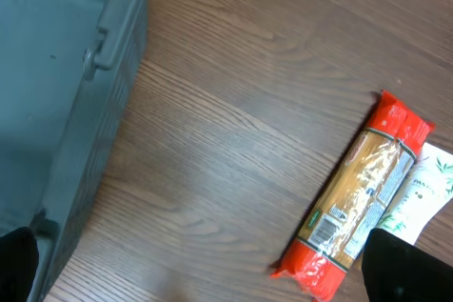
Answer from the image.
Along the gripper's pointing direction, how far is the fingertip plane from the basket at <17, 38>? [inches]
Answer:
14.2 in more.
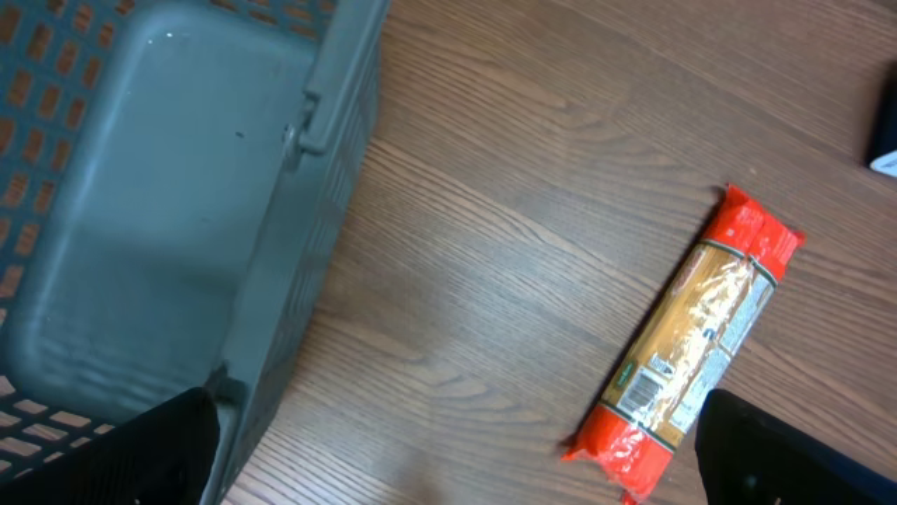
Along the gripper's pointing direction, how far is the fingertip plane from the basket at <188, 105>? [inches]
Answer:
14.1 in more.
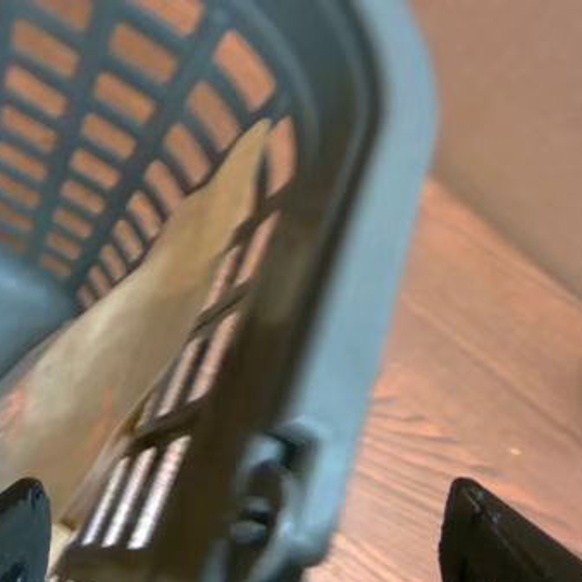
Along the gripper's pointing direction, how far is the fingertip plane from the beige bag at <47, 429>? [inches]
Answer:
2.6 in more.
